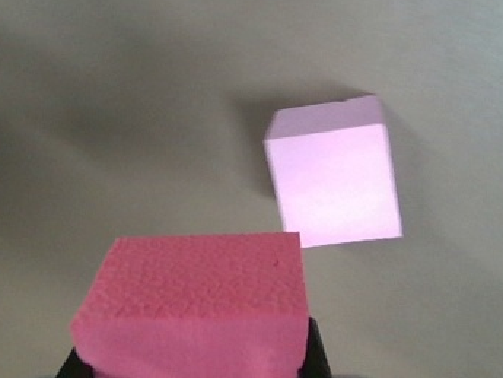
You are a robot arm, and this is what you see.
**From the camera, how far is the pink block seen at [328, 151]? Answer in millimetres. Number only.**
285

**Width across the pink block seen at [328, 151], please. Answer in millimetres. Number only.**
60

